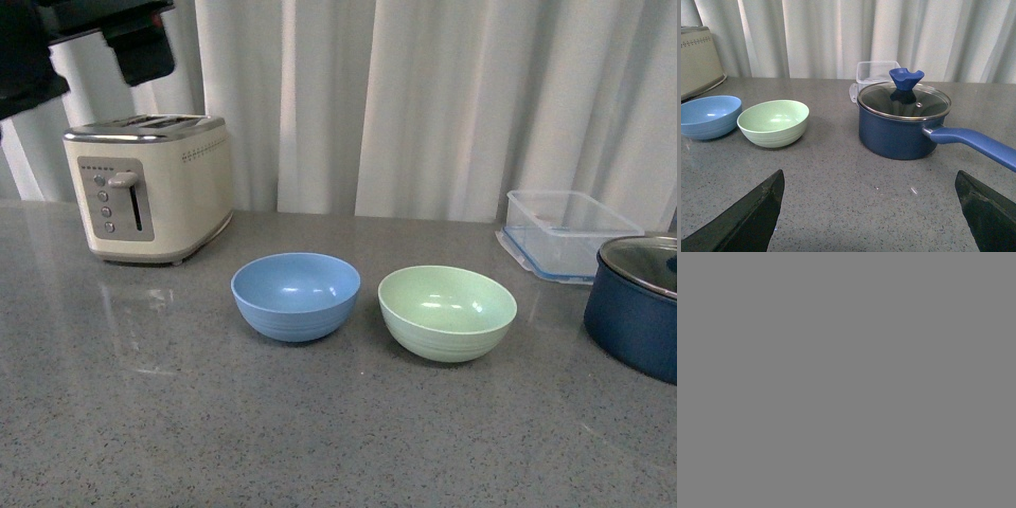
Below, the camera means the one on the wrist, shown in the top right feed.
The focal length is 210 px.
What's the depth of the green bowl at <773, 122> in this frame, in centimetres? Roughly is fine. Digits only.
46
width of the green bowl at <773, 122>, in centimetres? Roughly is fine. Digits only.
12
